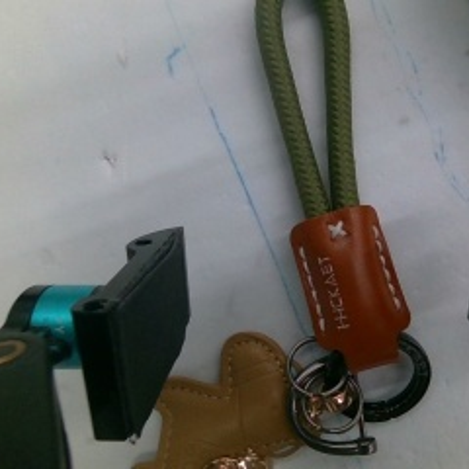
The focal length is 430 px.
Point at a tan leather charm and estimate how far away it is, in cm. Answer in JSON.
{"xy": [360, 311], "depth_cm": 10.3}
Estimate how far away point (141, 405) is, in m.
0.073
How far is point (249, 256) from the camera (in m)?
0.119
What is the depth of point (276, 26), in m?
0.112
